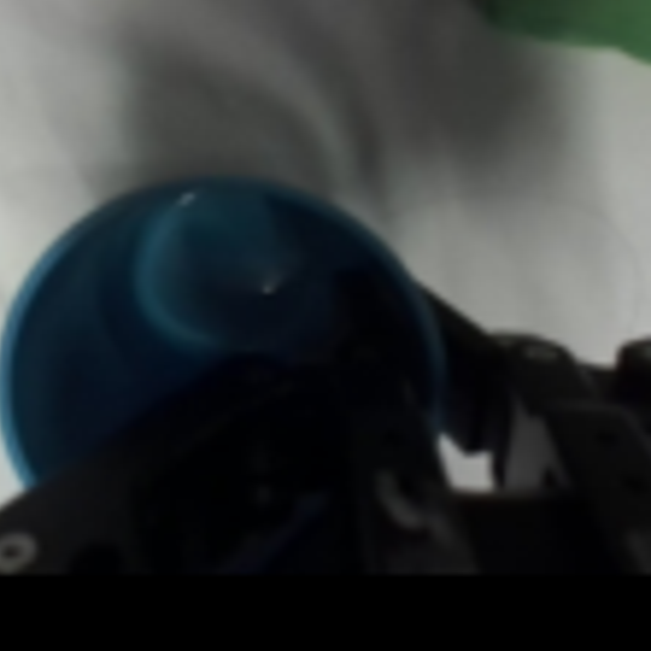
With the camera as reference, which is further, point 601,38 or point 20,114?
point 20,114

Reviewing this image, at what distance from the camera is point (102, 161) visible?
19.6 cm

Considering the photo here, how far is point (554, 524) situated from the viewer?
0.094 m

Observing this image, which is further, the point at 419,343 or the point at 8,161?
the point at 8,161

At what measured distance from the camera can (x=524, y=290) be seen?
0.231 m

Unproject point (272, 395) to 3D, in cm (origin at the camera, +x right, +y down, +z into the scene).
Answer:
(-0.8, 1.1, 11.2)

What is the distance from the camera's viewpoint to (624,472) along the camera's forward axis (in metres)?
0.092

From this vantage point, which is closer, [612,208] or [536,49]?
[536,49]

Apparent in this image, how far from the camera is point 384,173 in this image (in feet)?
0.673

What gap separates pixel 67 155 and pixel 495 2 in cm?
12.3

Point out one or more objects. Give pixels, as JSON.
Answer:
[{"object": "blue cup", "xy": [208, 354]}]

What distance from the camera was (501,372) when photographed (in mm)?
123

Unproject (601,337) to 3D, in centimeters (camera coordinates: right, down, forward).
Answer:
(8.9, 0.3, 24.3)

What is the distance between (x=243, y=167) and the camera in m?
0.200

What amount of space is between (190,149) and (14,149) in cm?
5.1

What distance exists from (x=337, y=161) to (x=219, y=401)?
0.367 ft

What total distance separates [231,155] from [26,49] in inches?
2.47

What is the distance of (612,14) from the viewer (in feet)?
0.508
